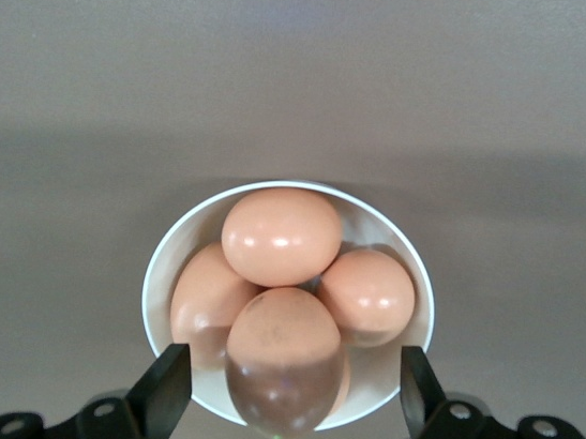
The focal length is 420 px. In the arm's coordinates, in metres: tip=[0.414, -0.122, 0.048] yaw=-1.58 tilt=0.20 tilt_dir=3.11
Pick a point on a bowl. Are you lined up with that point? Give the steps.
Bowl: pixel (168, 260)
Spot straight below the gripper: (298, 359)
Gap right in the picture: about -0.055 m
Gap up in the picture: about 0.033 m
Picture right, in the arm's axes = (cos(yaw), sin(yaw)) = (cos(-1.58), sin(-1.58)) = (-0.009, -1.000)
Picture up, in the arm's axes = (-sin(yaw), cos(yaw)) = (1.000, -0.009)
Move = gap right * picture right + gap up * picture up = -0.055 * (-0.009, -1.000) + 0.033 * (1.000, -0.009) = (0.033, 0.055) m
New position = tip + move = (0.414, -0.122) + (0.033, 0.055) = (0.447, -0.067) m
Length of the move = sqrt(0.033^2 + 0.055^2) = 0.064 m
Lined up (within 0.02 m)? 0.064 >= 0.02, so no
